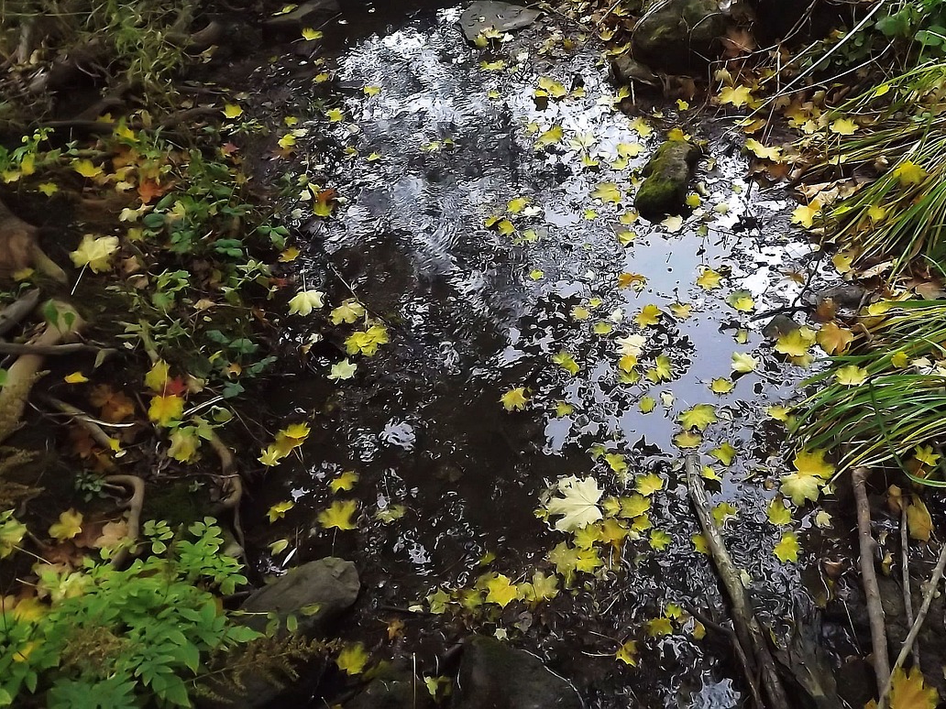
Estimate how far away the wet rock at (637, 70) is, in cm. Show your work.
Edges: (616, 56), (658, 87)
Actual span ≈ 33.9 cm
Span in pixels = √((658 − 616)² + (87 − 56)²) = 52 px
Focal length ≈ 660 px
Depth = focal length × actual span / span in pixels = 660 × 33.9 / 52 = 430.3 cm
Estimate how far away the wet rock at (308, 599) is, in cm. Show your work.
Edges: (252, 626), (357, 569)
Actual span ≈ 38.5 cm
Span in pixels = √((357 − 252)² + (626 − 569)²) = 119 px
Depth = focal length × actual span / span in pixels = 660 × 38.5 / 119 = 213.5 cm
